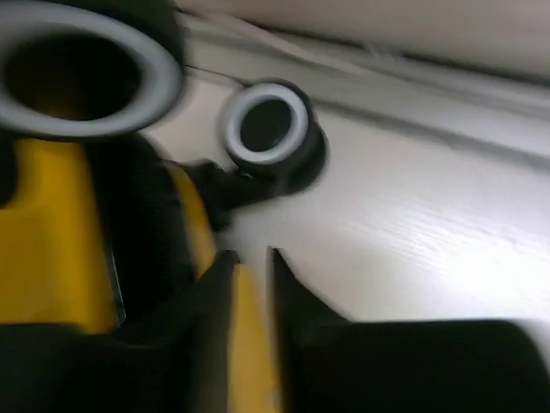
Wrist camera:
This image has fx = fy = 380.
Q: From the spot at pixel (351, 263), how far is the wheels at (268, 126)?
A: Approximately 0.104 metres.
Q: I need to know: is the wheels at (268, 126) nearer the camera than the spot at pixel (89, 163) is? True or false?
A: False.
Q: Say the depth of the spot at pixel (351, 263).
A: Approximately 0.249 metres.
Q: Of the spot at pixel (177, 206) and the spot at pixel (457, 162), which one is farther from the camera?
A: The spot at pixel (457, 162).
